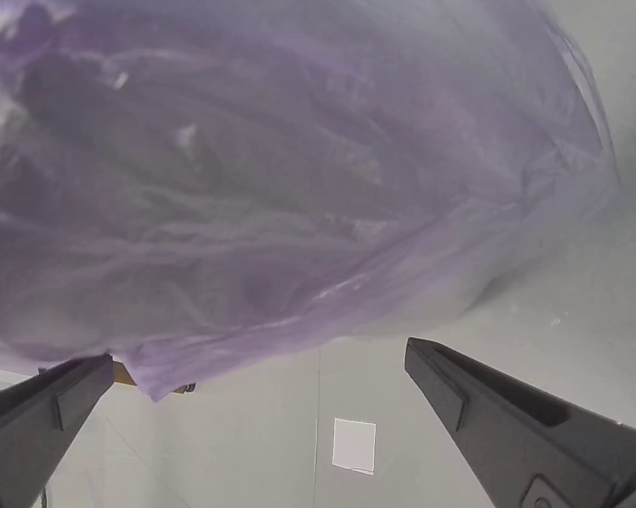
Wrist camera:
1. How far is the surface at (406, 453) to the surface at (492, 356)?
Looks like 96 mm.
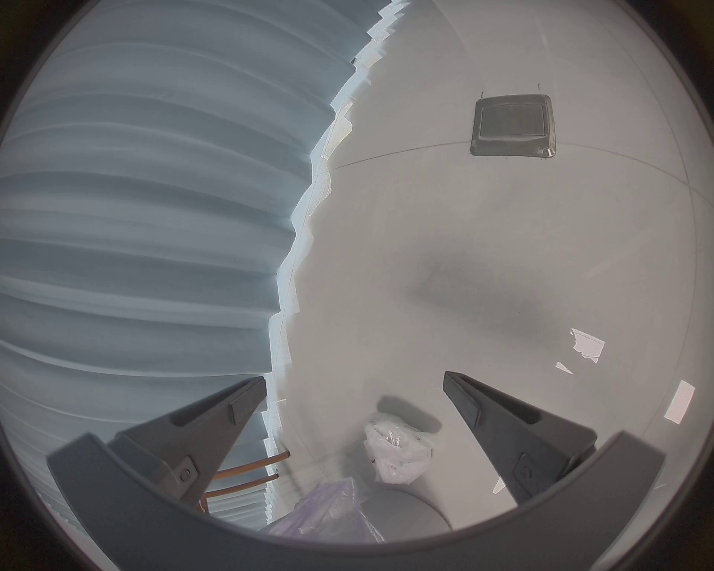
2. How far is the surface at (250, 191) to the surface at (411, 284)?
Looks like 462 mm.
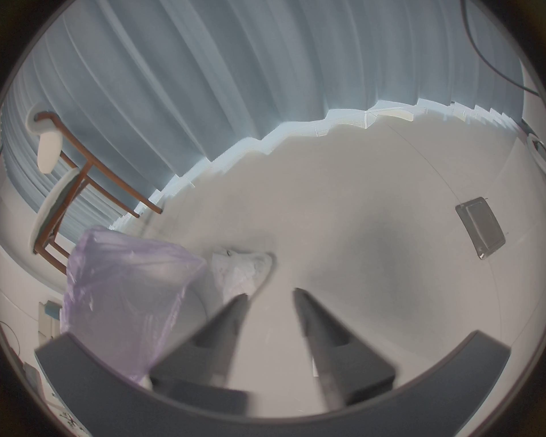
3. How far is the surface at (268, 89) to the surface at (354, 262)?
Looks like 576 mm.
